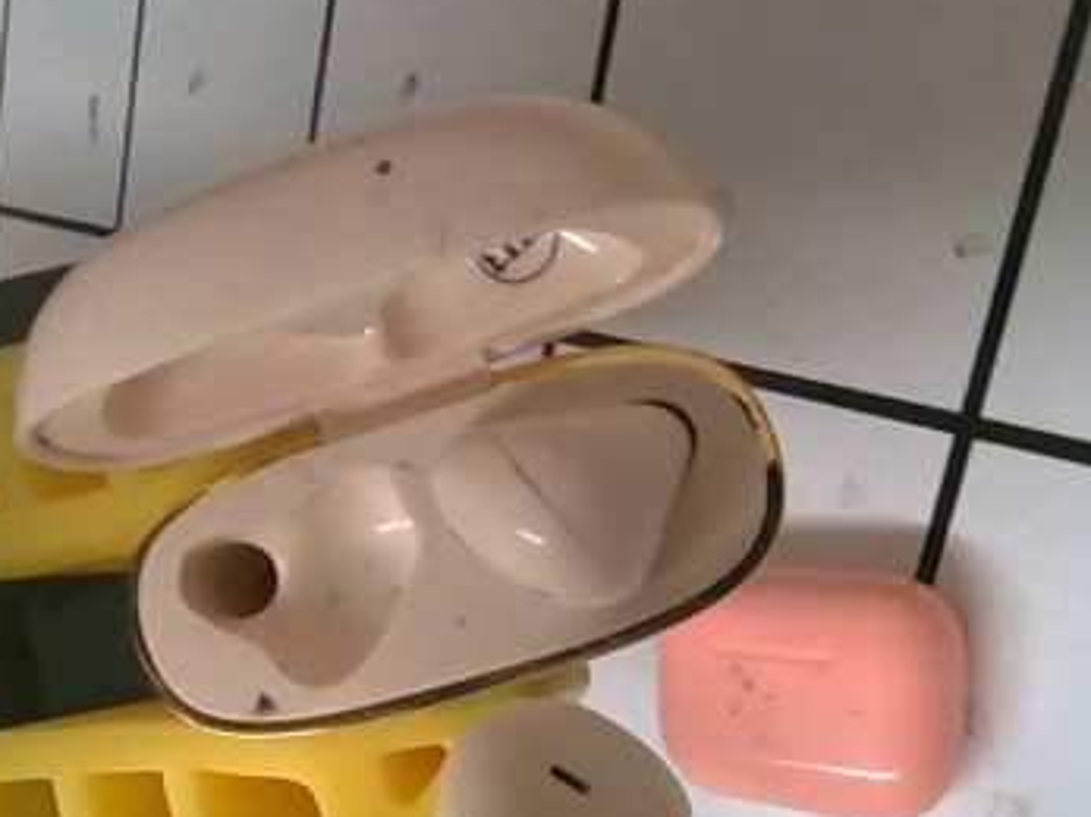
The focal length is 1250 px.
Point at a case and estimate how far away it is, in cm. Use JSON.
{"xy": [470, 520], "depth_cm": 9.1}
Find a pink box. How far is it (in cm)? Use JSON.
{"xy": [819, 686], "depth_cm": 21.9}
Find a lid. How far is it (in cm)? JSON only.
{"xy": [372, 268], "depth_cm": 8.1}
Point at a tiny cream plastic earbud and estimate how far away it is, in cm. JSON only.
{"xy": [561, 812], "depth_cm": 9.0}
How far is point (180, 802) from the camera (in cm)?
11.1
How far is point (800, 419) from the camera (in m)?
0.240
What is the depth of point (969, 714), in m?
0.220
